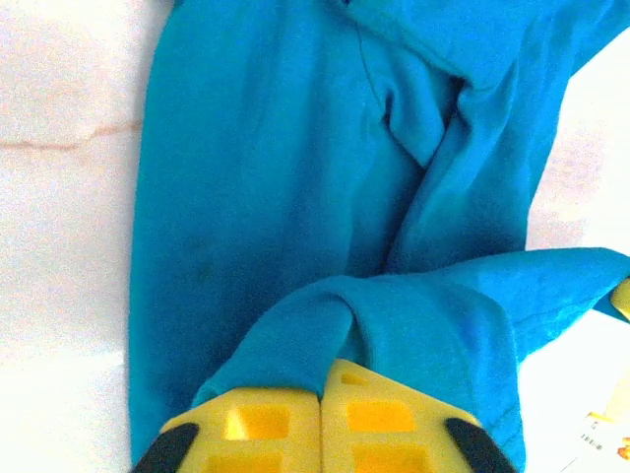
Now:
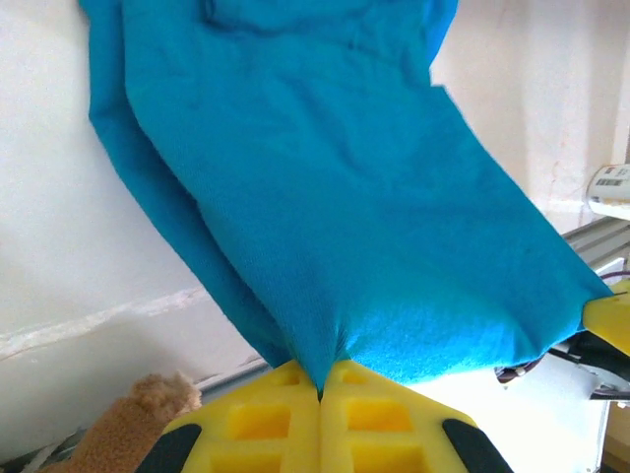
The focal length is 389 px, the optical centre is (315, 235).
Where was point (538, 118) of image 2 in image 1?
[544, 412]
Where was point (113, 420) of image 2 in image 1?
out of view
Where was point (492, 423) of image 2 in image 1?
out of view
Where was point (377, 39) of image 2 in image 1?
hidden
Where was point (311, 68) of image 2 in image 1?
out of view
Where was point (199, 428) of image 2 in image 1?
on the gripper
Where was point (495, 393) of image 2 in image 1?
out of view
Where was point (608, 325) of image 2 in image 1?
out of view
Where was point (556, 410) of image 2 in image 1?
out of view
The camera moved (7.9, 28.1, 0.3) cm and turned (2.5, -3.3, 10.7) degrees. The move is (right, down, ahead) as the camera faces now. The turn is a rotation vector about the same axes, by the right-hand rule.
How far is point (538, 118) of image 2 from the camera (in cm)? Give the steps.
Match in image 1: (544, 412)
Lens distortion: small
With the camera's turn undone = (544, 412) rotated by (-2.5, 3.3, -10.7) degrees = (613, 389)
Shift in y = 389 - 118 = 271 px
Pixels from centre = 389 - 235 = 154 px
Depth = (focal length · move down - pixels from centre · move ahead) / shift = (389 · 28.1 - 154 · 0.3) / 271 = (10930.9 - 46.2) / 271 = 10884.7 / 271 = 40.2 cm
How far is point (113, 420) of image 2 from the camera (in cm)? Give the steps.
Match in image 1: out of view, so can't triangulate
Depth by eye ≈ 16.9 cm
